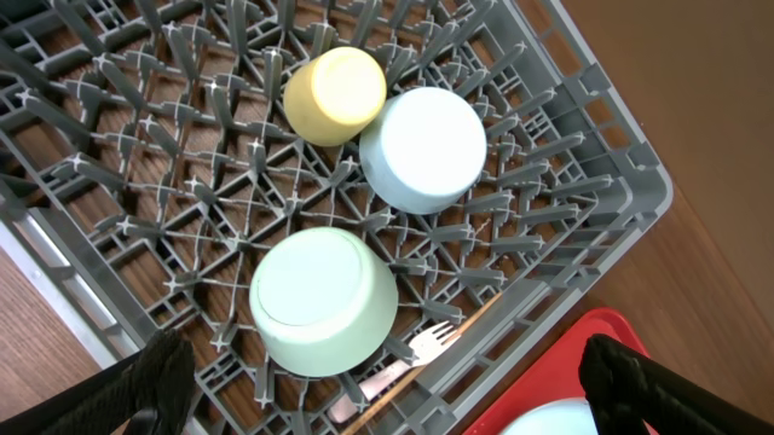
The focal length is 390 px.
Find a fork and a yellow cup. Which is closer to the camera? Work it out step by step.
Fork: at (437, 338), depth ≈ 34.8 cm
Yellow cup: at (336, 86), depth ≈ 28.5 cm
Compare the depths: 28.5 < 34.8
Closer to the camera: yellow cup
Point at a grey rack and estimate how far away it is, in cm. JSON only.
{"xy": [162, 177], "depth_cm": 35.2}
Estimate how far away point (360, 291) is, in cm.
28.0
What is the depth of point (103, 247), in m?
0.341
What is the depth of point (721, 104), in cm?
56.8
